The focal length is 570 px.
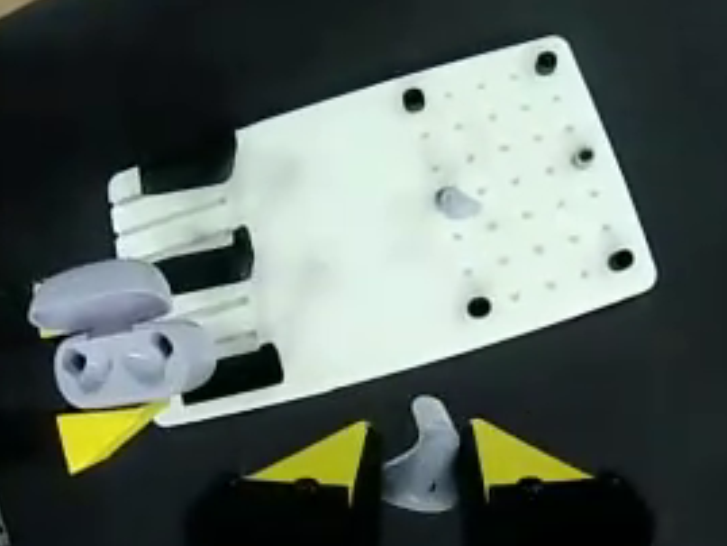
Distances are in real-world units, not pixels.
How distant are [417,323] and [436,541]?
0.408ft

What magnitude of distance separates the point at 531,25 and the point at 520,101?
0.056m

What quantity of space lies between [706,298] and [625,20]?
0.179m

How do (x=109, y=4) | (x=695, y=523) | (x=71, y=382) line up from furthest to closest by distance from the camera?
(x=109, y=4), (x=695, y=523), (x=71, y=382)

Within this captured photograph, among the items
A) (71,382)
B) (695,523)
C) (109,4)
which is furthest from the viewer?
(109,4)

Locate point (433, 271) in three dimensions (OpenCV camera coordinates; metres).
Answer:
(0.037, -0.001, 0.300)

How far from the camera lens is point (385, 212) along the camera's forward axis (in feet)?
1.013

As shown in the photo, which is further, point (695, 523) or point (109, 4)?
point (109, 4)

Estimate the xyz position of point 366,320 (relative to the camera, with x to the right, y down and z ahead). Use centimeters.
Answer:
(0.1, 2.5, 30.3)

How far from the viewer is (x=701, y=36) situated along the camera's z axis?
0.294m

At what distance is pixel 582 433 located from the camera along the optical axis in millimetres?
284

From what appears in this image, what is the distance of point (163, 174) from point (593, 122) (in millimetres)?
244

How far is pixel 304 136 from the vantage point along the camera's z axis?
32.2 centimetres

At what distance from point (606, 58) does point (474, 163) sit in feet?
0.357

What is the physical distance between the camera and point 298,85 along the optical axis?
1.097 feet

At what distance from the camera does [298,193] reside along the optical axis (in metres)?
0.318

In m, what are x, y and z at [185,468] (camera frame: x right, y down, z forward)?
(-0.108, 0.117, 0.317)

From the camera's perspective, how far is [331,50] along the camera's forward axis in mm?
333

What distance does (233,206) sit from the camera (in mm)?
323

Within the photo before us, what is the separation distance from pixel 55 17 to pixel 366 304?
0.342 m

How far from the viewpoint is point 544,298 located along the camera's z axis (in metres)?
0.289

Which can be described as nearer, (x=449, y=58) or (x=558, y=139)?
(x=558, y=139)

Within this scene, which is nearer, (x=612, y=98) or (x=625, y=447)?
(x=625, y=447)
